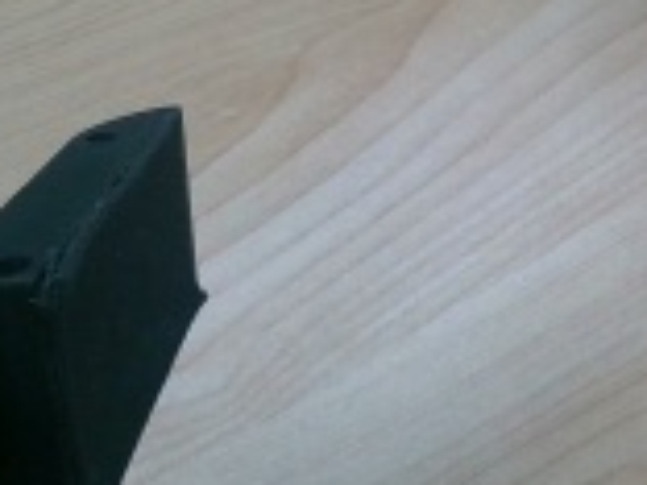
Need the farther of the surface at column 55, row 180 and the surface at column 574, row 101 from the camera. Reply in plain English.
The surface at column 574, row 101 is more distant.
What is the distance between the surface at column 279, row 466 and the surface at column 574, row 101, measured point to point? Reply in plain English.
11.5 cm or so.
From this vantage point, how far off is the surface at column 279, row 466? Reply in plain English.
It's about 17.0 cm away.
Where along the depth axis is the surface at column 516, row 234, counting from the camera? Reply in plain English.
The depth is 19.7 cm.
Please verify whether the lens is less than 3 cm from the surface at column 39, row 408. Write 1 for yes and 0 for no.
0
